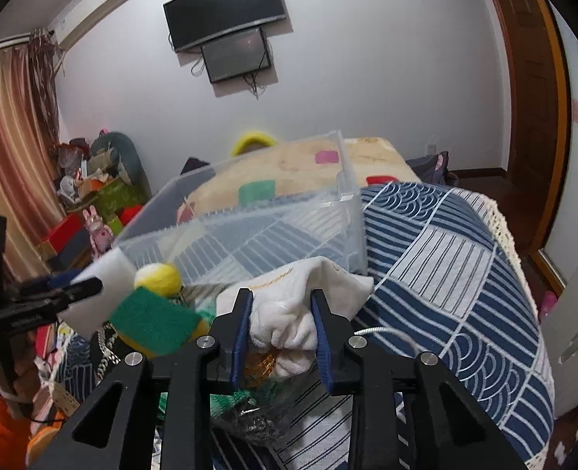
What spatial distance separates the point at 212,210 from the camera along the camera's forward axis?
13.79 inches

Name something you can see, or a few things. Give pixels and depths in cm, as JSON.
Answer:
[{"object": "bin", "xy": [246, 230], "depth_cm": 17.7}, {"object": "sponge", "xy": [153, 323], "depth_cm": 11.4}, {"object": "white plush cloth", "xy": [285, 323], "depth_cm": 9.7}, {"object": "ball", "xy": [157, 278], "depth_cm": 18.7}, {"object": "foam block", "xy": [107, 287], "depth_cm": 18.7}, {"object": "blue-and-white patterned cover", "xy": [459, 284], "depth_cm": 14.7}]

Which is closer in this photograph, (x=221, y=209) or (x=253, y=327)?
(x=253, y=327)

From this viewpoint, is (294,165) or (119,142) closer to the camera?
(294,165)

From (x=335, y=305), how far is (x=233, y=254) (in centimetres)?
10.3

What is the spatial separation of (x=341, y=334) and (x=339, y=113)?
1.584 metres

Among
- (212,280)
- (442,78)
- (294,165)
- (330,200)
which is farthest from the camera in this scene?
(442,78)

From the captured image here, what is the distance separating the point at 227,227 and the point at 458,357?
0.191 meters

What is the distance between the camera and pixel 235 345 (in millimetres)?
74

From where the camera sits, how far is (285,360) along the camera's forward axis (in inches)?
3.89

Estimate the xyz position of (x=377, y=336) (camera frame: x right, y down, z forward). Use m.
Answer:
(0.062, 0.070, 0.148)

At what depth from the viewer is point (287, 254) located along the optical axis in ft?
0.624

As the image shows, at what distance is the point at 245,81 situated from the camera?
1277 millimetres

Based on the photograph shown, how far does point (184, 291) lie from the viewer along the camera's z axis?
0.783 feet

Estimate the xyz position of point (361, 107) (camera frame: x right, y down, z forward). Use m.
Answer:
(0.482, -0.834, 1.360)

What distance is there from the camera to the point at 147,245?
7.97 inches

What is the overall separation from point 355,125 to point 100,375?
5.487 feet

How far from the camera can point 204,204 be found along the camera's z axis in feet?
1.132
